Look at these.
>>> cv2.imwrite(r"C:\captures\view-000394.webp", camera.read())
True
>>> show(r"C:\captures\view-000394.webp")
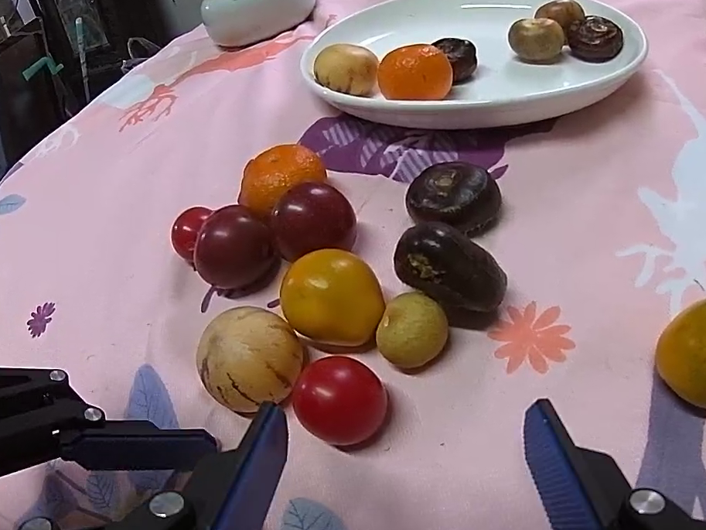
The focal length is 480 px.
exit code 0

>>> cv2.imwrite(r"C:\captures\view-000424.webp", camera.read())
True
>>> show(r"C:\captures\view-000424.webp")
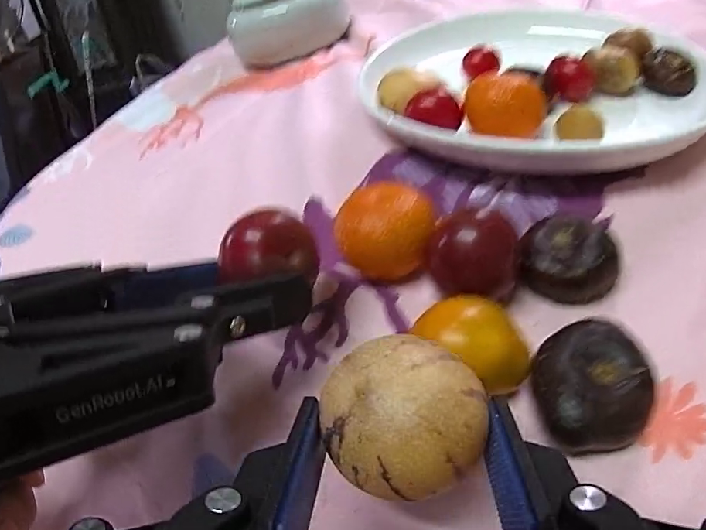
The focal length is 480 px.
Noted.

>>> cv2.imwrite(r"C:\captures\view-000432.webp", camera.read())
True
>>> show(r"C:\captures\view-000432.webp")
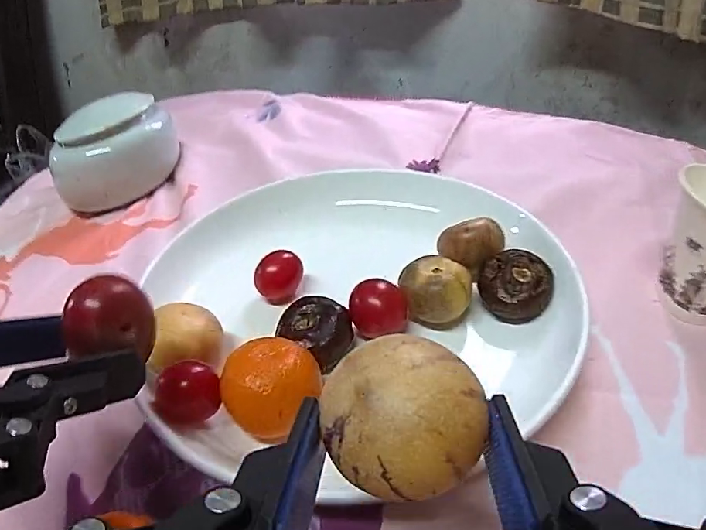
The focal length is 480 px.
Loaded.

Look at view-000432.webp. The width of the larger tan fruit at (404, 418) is 4 centimetres.
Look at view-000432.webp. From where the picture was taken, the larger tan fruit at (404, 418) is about 11 centimetres away.
